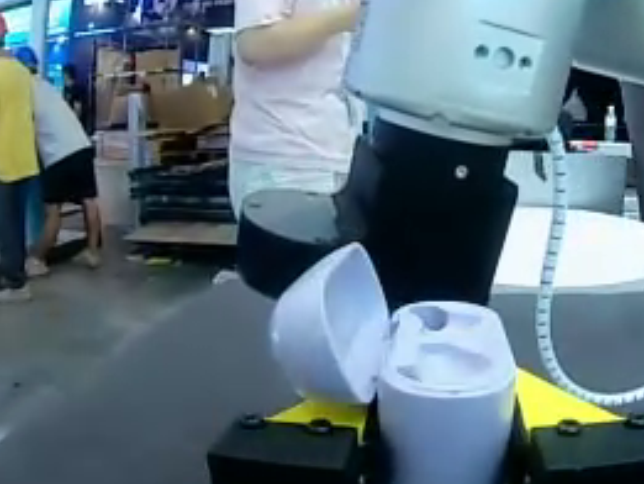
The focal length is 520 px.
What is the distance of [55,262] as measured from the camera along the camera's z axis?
10.040 feet

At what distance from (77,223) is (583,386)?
3684mm

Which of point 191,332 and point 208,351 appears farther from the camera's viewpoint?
point 191,332

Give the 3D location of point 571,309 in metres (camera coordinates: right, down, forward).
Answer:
(0.286, 0.086, 0.555)

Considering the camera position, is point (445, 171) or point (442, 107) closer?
point (442, 107)

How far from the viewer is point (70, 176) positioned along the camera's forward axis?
2744 millimetres

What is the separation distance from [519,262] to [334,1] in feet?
2.406

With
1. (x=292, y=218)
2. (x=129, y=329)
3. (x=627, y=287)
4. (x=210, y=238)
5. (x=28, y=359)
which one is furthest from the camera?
(x=210, y=238)

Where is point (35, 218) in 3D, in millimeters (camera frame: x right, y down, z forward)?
(-1713, -80, 2748)

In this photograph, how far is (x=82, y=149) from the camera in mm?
2717

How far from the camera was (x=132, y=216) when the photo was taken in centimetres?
352.2

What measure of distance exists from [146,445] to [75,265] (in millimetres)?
3099

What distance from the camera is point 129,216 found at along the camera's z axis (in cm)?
353.0

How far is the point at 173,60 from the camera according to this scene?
5.437 metres

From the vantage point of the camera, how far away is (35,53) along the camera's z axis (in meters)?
2.763

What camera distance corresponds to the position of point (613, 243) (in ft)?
3.031

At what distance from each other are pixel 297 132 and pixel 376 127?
912 millimetres
